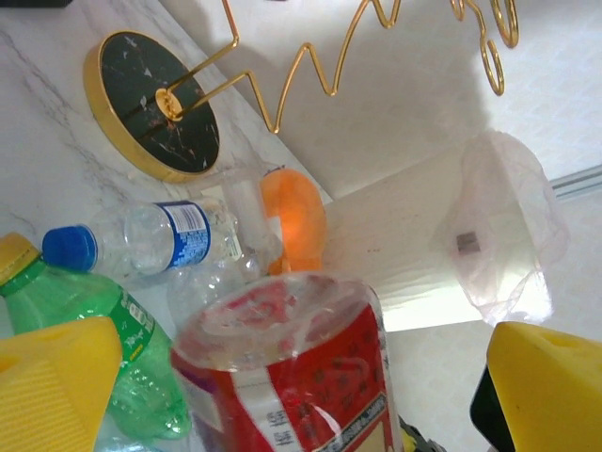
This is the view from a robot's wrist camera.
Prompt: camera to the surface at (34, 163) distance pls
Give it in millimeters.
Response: Approximately 255 millimeters.

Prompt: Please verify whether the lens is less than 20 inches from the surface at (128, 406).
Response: Yes.

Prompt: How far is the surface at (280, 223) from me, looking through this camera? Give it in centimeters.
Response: Approximately 41.3 centimeters.

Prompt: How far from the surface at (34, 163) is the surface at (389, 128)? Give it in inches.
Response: Approximately 21.0 inches.

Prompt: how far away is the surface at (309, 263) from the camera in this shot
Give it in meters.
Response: Approximately 0.441 meters.

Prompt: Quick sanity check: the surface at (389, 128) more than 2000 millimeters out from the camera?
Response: No.

